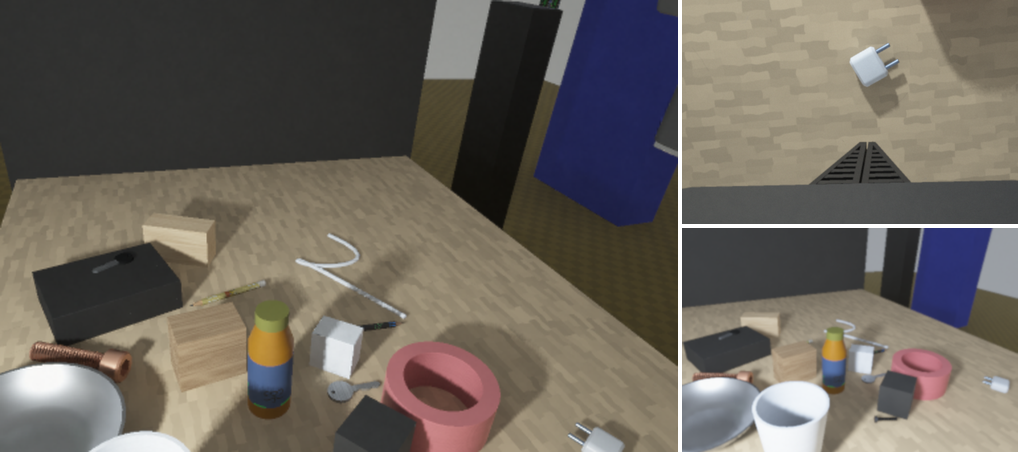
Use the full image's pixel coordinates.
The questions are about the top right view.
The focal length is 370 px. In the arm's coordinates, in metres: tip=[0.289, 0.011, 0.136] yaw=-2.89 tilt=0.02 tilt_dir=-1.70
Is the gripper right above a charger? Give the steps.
Charger: at (870, 65)
Where the gripper would land: (877, 62)
Gap right in the picture ≈ -0.006 m
Gap up in the picture ≈ -0.004 m
Picture right, in the arm's axes = (cos(yaw), sin(yaw)) = (cos(-2.89), sin(-2.89)) = (-0.969, -0.249)
Picture up, in the arm's axes = (-sin(yaw), cos(yaw)) = (0.249, -0.969)
Move = gap right * picture right + gap up * picture up = -0.006 * (-0.969, -0.249) + (-0.004) * (0.249, -0.969) = (0.005, 0.005) m
New position = tip + move = (0.289, 0.011) + (0.005, 0.005) = (0.294, 0.016) m
Length of the move = sqrt(0.005^2 + 0.005^2) = 0.007 m
Lined up (within 0.02 m)? 0.007 < 0.02, so yes
